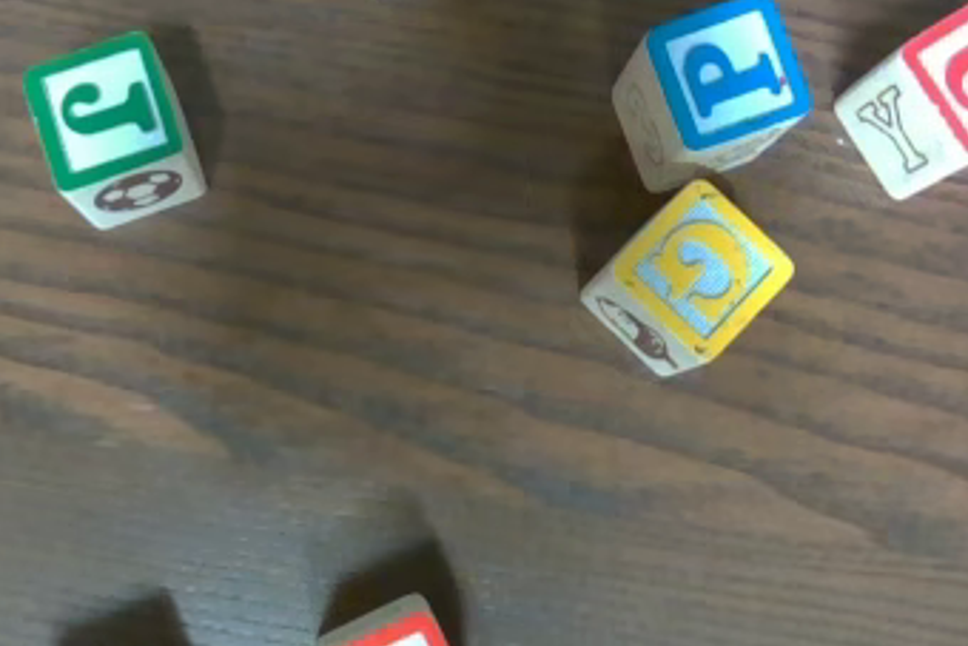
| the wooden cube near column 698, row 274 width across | 4 centimeters. |
